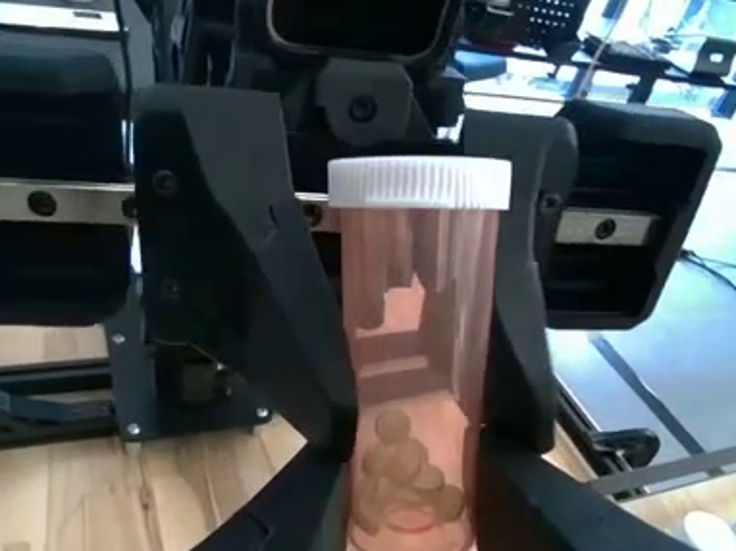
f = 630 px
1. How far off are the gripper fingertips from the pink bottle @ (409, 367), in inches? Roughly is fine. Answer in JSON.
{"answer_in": 1}
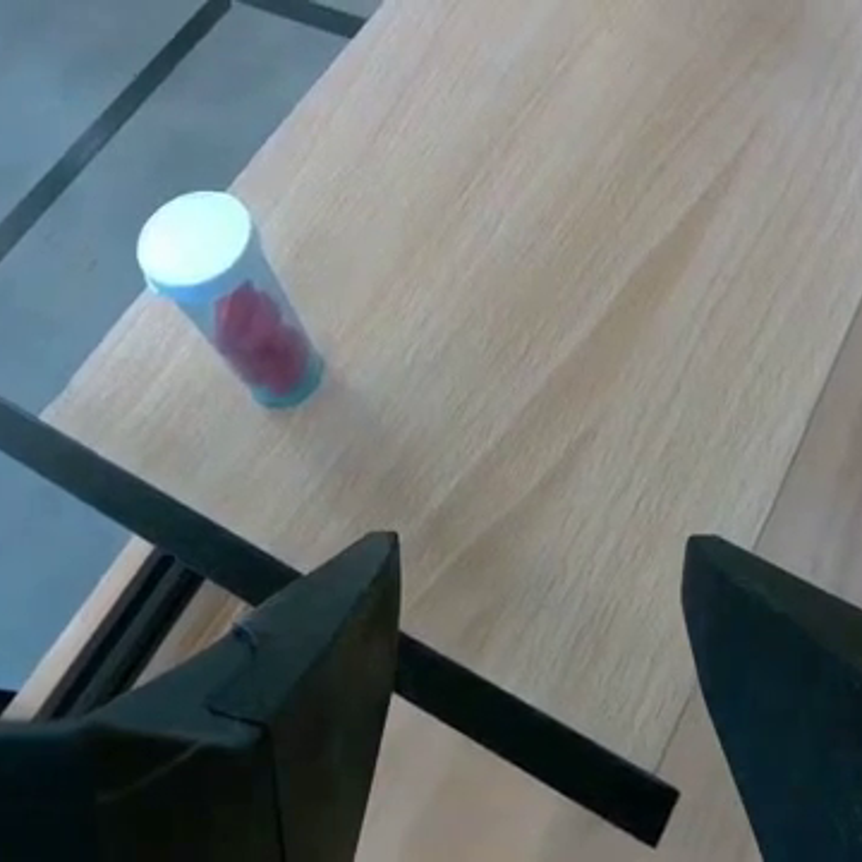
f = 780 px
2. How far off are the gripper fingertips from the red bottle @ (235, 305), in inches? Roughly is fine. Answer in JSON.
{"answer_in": 4}
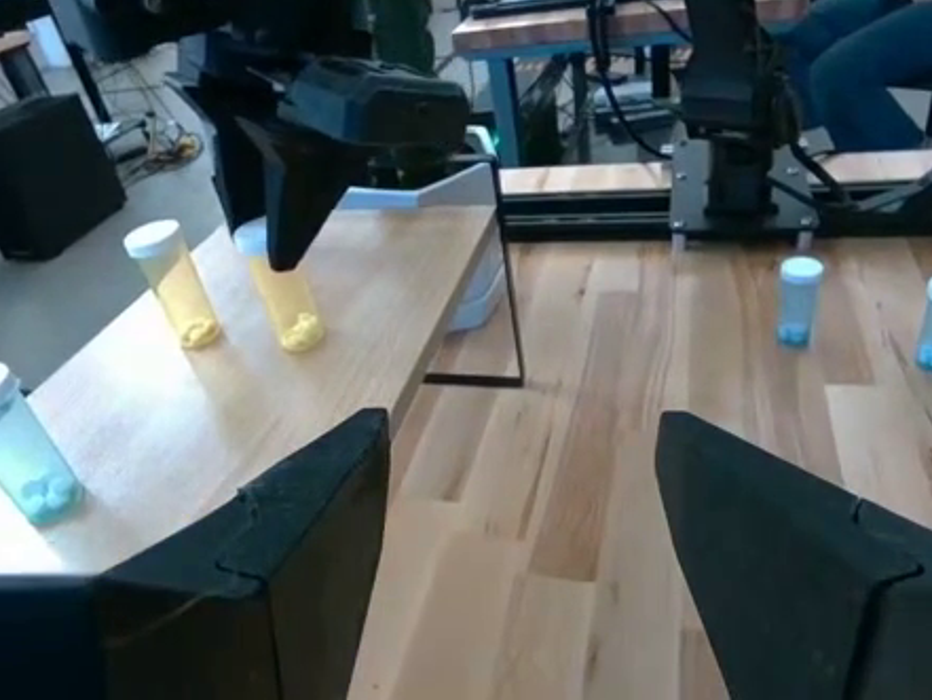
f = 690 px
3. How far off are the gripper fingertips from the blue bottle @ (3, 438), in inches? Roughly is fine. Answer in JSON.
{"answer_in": 9}
